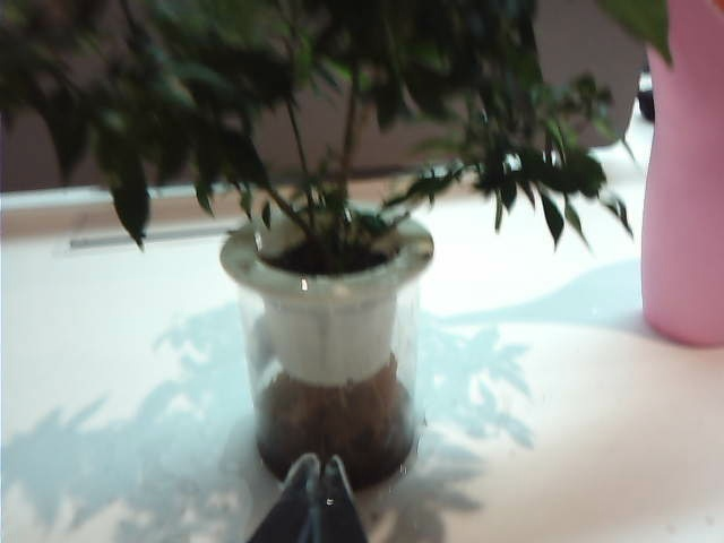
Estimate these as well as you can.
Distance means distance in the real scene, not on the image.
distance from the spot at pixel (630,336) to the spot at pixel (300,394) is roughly 0.30 m
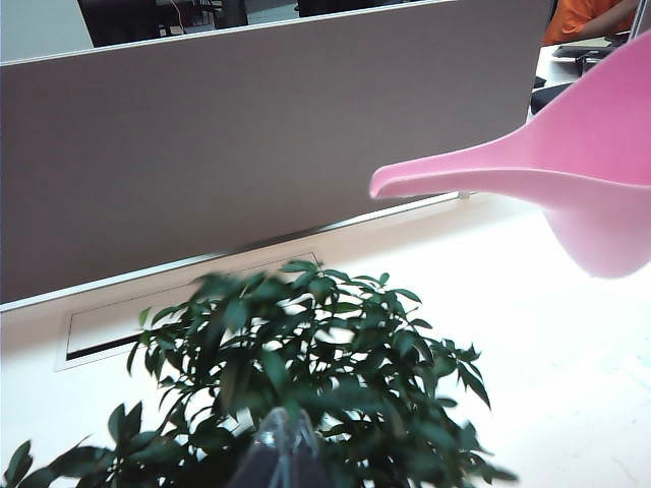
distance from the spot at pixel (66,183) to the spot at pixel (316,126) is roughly 0.37 m
